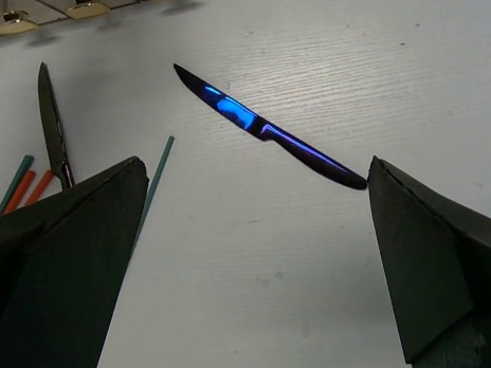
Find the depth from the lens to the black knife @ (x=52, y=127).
42.4 cm
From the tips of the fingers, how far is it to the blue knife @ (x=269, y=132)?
23.6 cm
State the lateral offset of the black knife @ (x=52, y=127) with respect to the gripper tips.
left by 22.4 cm
